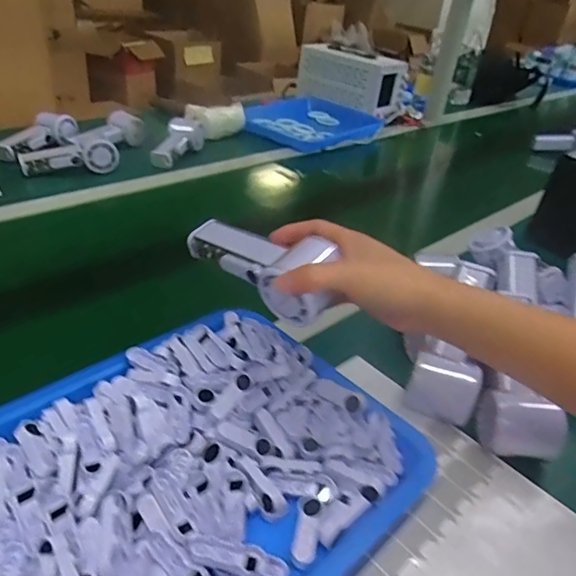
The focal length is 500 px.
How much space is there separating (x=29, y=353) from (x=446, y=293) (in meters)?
0.585

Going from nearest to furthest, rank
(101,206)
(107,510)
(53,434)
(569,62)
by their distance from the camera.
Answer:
(107,510)
(53,434)
(101,206)
(569,62)

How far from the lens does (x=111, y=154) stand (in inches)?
34.27

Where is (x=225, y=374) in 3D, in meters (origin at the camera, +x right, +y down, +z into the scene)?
(-0.054, 0.076, 0.442)

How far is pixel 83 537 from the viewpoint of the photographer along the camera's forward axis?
1.050 ft

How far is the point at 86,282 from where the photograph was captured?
75.0 centimetres

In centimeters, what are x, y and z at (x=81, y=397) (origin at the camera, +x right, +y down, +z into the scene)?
(-16.8, 8.9, 41.0)

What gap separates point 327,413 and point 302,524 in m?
0.095

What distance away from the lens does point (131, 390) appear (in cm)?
42.2

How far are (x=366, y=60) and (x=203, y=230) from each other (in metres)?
0.940

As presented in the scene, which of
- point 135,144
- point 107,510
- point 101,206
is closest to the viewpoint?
point 107,510

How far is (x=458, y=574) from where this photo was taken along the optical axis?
1.179 ft

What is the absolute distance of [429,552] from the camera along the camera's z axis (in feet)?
1.213

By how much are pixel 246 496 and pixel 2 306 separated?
504 mm

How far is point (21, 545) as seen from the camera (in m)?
0.314

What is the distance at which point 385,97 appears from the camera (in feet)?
4.251

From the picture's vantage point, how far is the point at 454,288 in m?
0.361

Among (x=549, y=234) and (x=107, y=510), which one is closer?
(x=107, y=510)

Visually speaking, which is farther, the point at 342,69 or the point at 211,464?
the point at 342,69

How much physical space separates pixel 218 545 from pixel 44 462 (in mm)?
136

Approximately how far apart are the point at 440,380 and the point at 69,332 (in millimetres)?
526

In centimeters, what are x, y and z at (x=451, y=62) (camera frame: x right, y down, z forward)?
(42.3, -58.5, 130.3)

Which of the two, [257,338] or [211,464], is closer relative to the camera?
[211,464]
